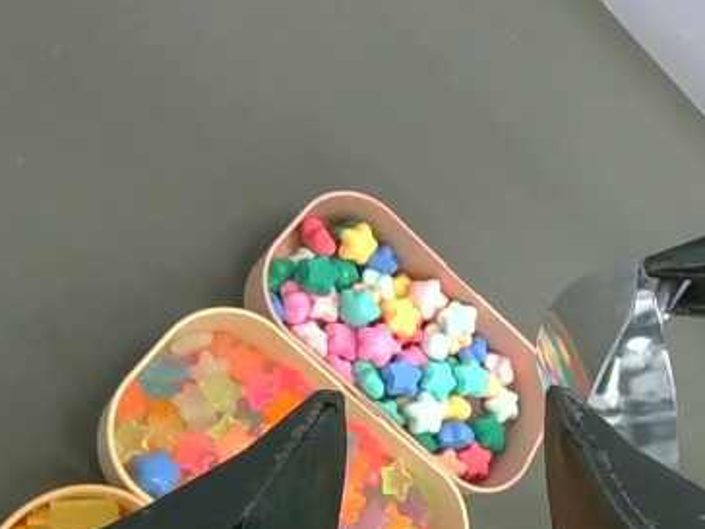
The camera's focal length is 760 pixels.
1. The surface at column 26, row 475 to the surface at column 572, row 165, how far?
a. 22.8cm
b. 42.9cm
b. 42.9cm
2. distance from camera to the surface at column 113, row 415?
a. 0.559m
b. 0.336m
b. 0.336m
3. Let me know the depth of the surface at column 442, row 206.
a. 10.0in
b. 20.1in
b. 20.1in
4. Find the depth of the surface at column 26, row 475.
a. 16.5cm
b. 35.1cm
b. 35.1cm
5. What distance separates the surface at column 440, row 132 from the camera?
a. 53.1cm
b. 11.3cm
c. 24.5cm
a. 53.1cm
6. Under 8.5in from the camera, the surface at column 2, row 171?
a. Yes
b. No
b. No
